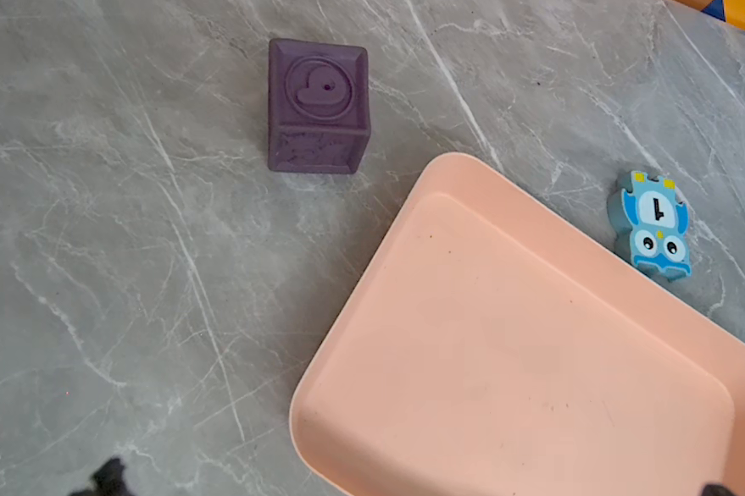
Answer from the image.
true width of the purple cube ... 2.1 inches.
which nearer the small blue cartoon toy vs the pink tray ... The pink tray.
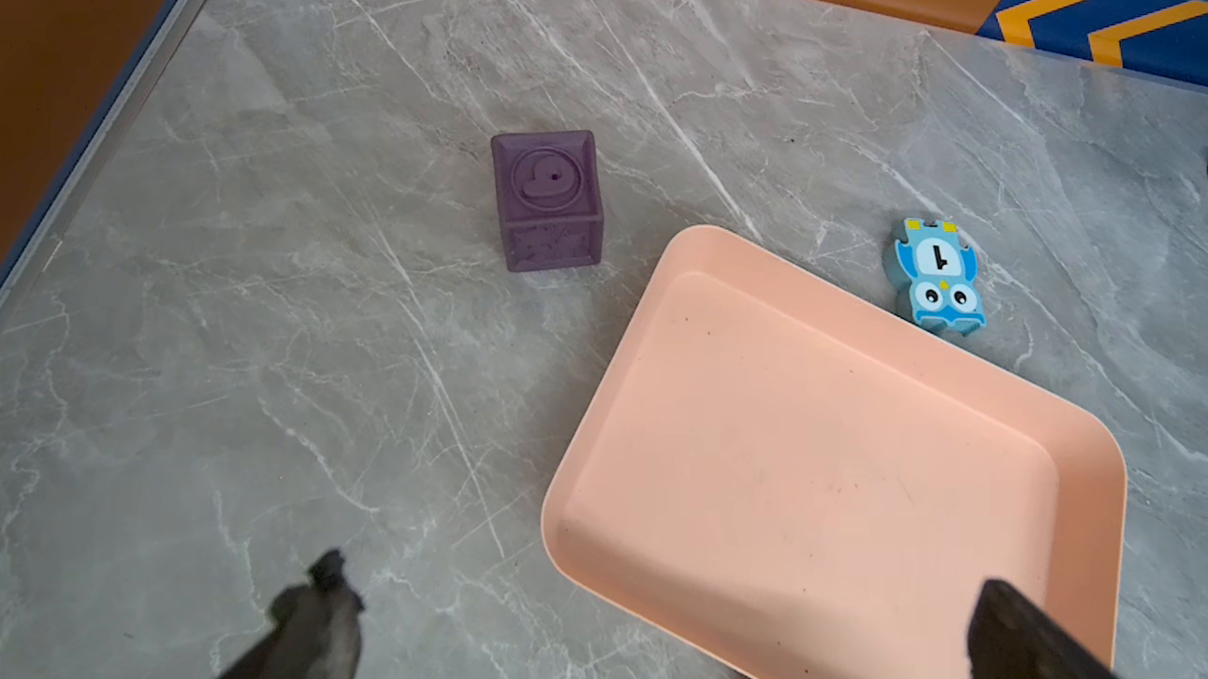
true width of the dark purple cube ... 2.1 inches.
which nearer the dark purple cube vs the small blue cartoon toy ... The dark purple cube.
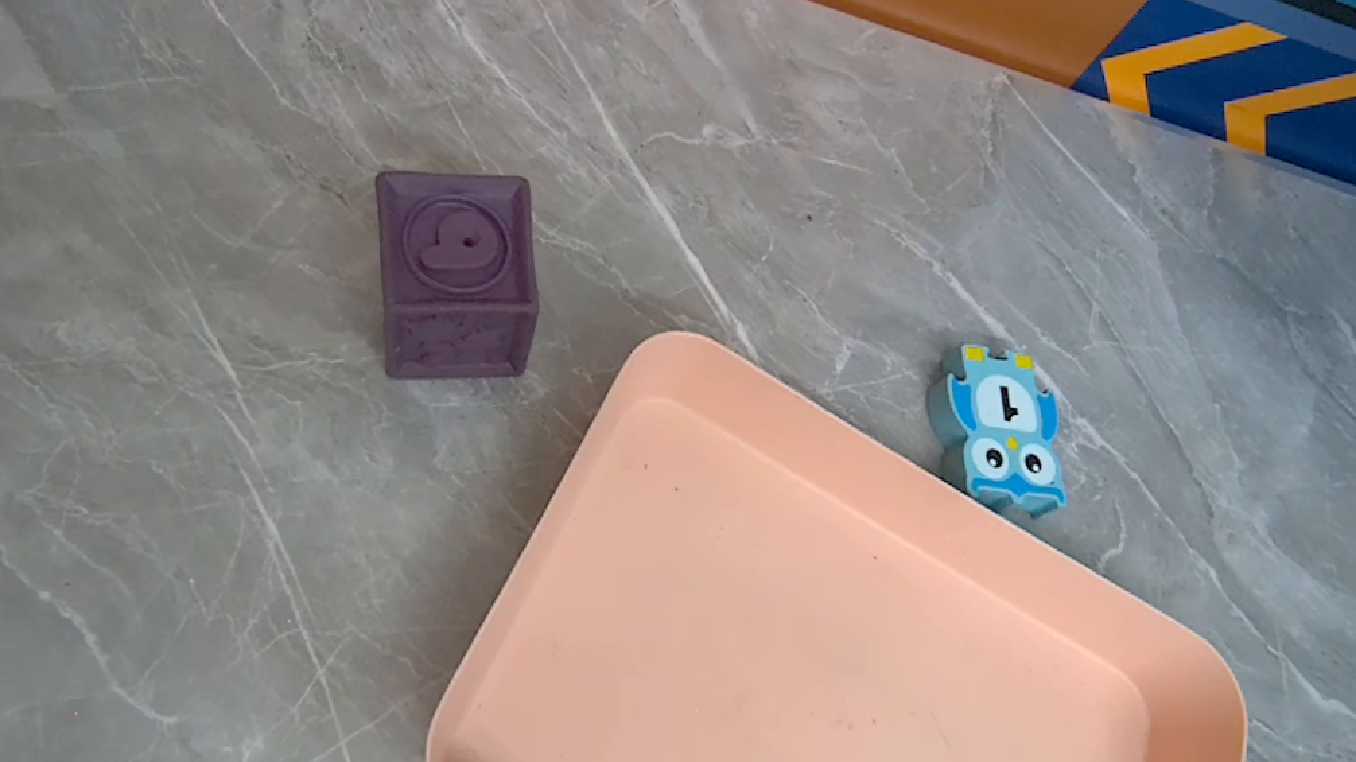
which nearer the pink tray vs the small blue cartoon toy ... The pink tray.
